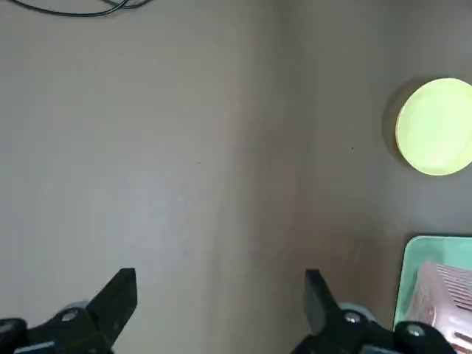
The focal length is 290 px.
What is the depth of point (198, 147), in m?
0.545
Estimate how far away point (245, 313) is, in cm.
59.8
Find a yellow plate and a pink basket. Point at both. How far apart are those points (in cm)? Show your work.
Yellow plate: at (433, 129), depth ≈ 56.4 cm
Pink basket: at (441, 298), depth ≈ 42.5 cm
Difference across the image ≈ 29.1 cm
Depth difference = 56.4 - 42.5 = 13.9 cm
Distance = √(difference across the image² + depth difference²) = √(29.1² + 13.9²) = 32.2 cm
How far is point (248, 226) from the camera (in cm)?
57.2
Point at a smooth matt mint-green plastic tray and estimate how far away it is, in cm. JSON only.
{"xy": [451, 251], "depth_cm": 60.6}
